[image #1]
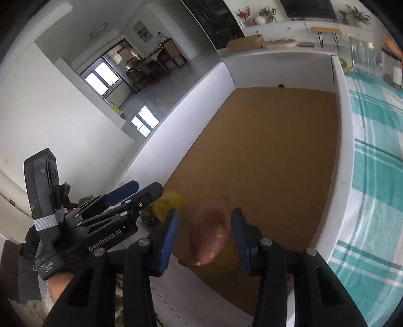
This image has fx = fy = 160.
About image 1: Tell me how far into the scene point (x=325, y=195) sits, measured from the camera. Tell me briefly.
0.160 m.
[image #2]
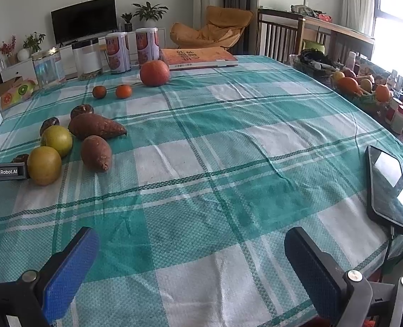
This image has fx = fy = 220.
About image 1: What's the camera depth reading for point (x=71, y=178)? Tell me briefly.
Around 1.339 m.
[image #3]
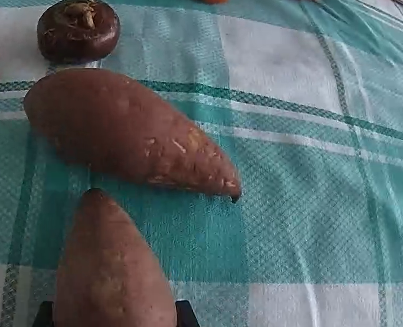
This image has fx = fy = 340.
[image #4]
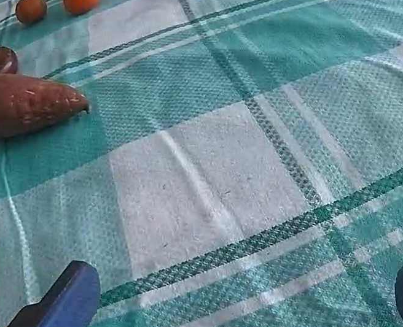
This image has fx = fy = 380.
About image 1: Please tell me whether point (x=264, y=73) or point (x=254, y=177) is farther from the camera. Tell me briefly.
The more distant is point (x=264, y=73).
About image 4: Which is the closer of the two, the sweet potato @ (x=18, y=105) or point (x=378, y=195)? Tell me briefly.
Pretty sure it's point (x=378, y=195).
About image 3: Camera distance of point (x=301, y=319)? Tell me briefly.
It's about 0.132 m away.
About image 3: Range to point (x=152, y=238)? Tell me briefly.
Maybe 0.134 m.
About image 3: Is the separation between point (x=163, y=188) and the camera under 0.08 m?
No
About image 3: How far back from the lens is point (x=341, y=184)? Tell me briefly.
Estimated at 0.171 m.
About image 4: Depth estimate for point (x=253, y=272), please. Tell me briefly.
Depth: 0.137 m.
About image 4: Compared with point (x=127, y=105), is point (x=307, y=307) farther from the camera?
No
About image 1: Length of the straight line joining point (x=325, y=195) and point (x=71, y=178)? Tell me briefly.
Straight line: 2.092 m.
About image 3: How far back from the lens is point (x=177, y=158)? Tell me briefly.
Maybe 0.127 m.
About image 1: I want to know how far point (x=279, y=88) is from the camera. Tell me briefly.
That's 0.308 m.
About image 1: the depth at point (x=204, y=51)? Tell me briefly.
Roughly 3.317 m from the viewpoint.
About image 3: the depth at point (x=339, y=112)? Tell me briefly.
The camera is 0.198 m from point (x=339, y=112).
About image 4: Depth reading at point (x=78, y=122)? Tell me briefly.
Somewhere near 0.216 m.
